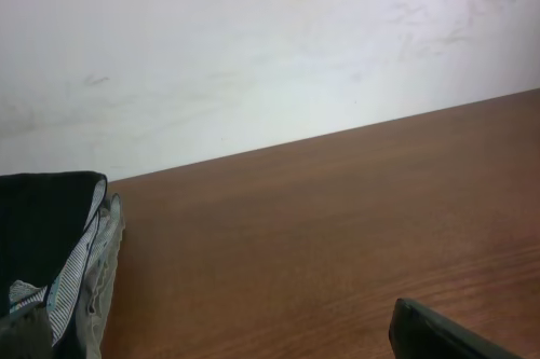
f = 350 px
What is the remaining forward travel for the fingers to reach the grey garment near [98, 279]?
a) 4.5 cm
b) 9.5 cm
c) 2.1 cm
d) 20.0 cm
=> d
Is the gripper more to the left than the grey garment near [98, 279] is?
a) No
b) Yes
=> a
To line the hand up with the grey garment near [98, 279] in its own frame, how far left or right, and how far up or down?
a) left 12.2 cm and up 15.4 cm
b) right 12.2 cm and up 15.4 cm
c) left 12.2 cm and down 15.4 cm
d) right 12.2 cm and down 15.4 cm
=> c
